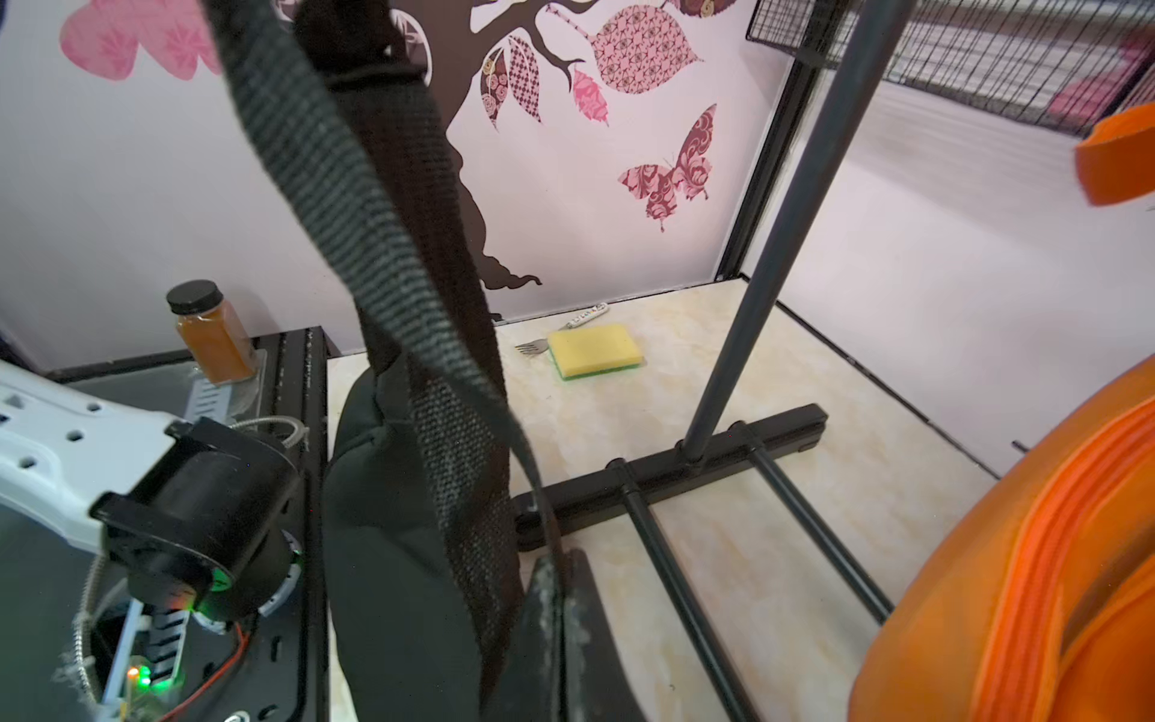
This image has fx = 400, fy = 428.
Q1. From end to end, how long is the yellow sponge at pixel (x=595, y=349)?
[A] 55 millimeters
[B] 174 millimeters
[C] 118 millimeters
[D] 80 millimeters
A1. [C] 118 millimeters

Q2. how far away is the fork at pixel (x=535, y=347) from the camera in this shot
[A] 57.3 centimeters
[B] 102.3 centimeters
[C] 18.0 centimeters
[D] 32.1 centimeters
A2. [A] 57.3 centimeters

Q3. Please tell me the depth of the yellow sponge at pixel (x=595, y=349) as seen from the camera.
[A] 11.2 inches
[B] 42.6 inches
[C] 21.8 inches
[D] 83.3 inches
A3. [C] 21.8 inches

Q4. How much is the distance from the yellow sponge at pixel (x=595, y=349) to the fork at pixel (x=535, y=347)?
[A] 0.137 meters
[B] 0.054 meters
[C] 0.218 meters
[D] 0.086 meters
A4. [D] 0.086 meters

